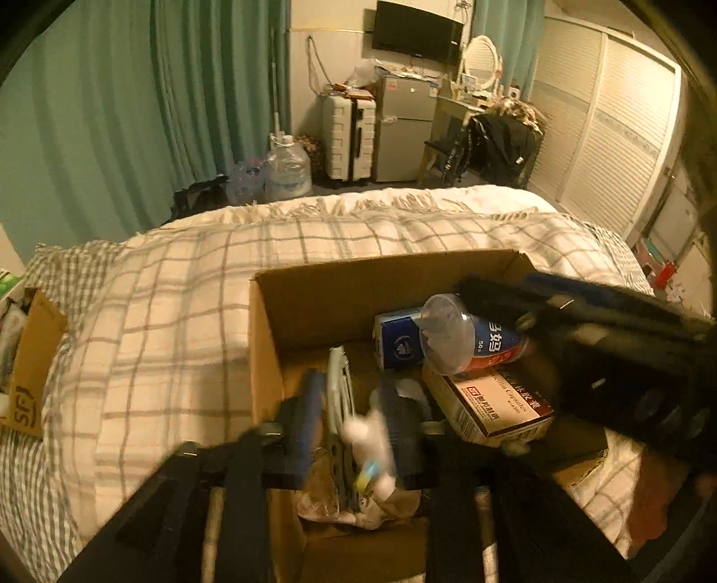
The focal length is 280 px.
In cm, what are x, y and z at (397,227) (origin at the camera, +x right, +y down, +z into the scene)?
(6.7, -11.2, 36.9)

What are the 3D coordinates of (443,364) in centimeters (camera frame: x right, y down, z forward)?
(7.0, 4.2, 19.2)

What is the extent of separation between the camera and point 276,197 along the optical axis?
1463 millimetres

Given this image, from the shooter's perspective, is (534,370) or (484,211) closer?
(534,370)

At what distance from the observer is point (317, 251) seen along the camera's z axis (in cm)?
31.3

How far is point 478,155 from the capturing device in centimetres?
109.3

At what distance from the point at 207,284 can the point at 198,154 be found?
78.36 inches

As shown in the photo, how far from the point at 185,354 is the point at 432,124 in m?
2.017

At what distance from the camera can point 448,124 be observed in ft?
5.376

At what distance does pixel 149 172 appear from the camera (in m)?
1.169

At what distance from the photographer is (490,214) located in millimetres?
546

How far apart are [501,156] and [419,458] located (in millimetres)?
1404

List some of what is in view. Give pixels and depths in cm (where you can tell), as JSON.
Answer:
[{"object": "blue-labelled bottle", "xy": [466, 336], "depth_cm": 16.6}, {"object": "bed stand water jugs", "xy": [287, 172]}, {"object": "open cardboard box", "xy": [265, 340]}, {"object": "white suitcase", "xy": [350, 134], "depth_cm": 146.5}, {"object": "small fridge", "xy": [403, 125], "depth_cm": 151.6}, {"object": "medicine carton", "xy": [489, 404], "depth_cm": 16.3}]

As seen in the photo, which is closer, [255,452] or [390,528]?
[255,452]

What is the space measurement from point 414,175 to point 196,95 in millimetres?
1708

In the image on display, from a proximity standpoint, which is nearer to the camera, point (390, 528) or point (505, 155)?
point (390, 528)

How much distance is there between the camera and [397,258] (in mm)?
182

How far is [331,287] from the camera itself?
18.9 centimetres
